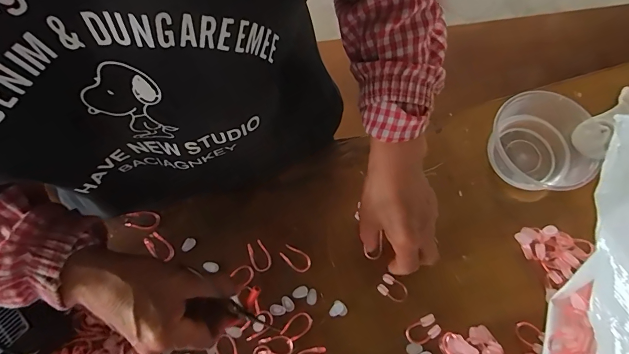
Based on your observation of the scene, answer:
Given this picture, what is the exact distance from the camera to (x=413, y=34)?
12.02 inches

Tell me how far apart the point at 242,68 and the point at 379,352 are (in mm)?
337

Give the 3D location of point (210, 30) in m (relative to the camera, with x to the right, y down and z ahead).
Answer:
(-0.049, -0.069, 0.173)

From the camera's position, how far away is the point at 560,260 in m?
0.410

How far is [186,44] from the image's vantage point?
0.174 m

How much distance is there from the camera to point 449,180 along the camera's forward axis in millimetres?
458

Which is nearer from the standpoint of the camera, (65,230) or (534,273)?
(65,230)

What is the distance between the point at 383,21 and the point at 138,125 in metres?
0.204

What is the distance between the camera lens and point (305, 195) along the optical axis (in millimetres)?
439

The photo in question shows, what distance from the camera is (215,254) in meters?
0.426

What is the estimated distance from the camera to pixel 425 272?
0.425 m

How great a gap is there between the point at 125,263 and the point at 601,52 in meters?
1.013

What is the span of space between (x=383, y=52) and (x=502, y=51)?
0.658 m

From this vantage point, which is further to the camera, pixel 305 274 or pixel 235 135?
pixel 305 274

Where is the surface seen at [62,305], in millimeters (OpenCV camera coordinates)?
(-197, 100, 287)

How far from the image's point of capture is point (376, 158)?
1.120 feet

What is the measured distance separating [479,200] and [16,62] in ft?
1.444

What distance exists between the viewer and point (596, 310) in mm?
334

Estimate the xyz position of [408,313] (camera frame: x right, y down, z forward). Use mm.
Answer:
(105, 152, 408)

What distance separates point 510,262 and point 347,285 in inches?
7.45

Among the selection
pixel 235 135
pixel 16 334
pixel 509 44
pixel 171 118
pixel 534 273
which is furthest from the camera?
pixel 509 44

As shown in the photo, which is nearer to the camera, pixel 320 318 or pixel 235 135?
pixel 235 135

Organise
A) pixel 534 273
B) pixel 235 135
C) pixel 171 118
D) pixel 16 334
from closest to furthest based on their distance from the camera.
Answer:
pixel 171 118
pixel 235 135
pixel 16 334
pixel 534 273
